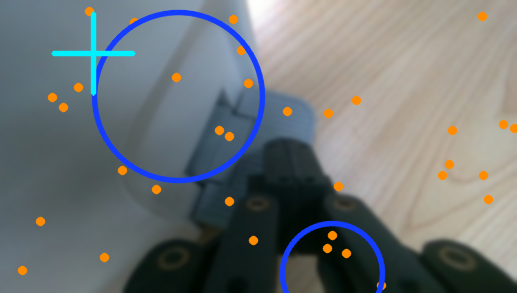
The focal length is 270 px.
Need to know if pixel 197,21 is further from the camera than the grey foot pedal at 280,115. no
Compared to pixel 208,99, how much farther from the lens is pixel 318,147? roughly 3.0cm
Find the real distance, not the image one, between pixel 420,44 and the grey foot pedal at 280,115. roughly 9.1cm
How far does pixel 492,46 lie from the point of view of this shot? roughly 13.6cm
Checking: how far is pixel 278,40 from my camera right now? roughly 16.3cm
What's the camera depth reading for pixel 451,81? roughly 13.1cm
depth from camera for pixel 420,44 roughly 14.4cm
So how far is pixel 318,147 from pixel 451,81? roughly 7.4cm
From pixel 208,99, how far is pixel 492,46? roughly 14.8cm
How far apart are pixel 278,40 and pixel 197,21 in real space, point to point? roughly 9.9cm
